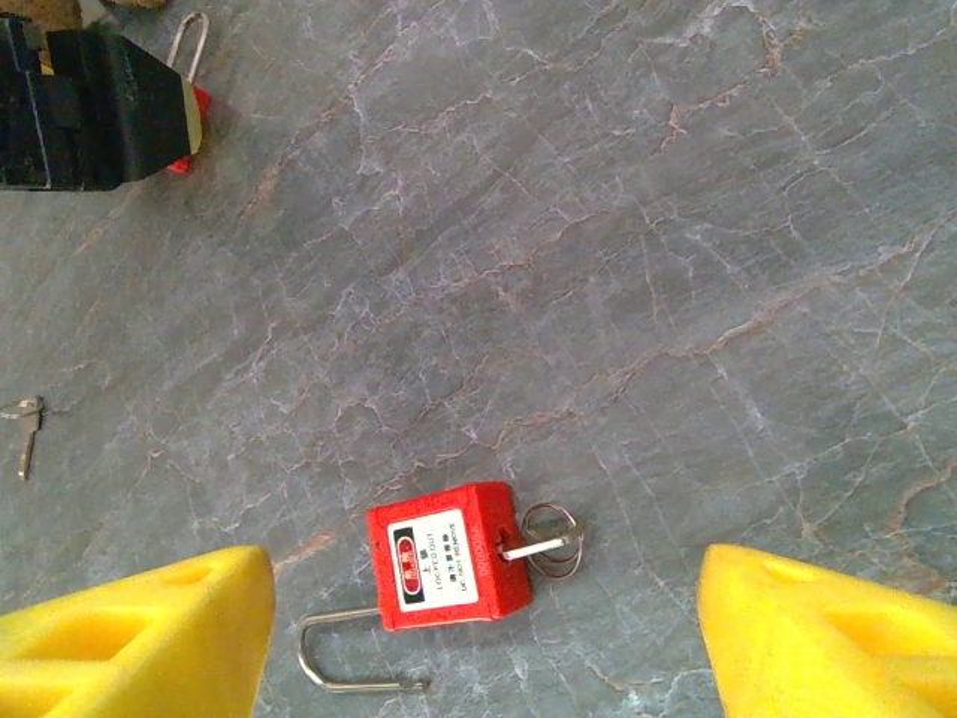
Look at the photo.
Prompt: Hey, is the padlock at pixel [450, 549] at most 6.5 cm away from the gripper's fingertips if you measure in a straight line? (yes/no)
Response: No.

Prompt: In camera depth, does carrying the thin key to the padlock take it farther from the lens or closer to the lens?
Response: closer

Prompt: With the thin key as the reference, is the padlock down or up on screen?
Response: down

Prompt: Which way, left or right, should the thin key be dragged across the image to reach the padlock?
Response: right

